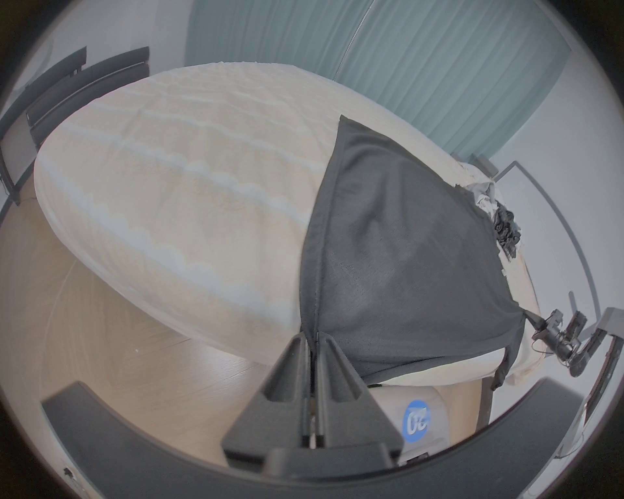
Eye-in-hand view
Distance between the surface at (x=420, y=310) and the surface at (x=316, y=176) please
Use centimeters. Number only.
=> 16.5
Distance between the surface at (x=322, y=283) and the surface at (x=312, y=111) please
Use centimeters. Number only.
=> 34.2
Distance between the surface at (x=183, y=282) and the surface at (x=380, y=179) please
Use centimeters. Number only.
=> 21.6
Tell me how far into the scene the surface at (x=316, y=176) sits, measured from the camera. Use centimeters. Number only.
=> 16.9
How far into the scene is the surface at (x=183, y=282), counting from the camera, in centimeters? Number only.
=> 8.9
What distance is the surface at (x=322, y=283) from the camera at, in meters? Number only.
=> 0.113
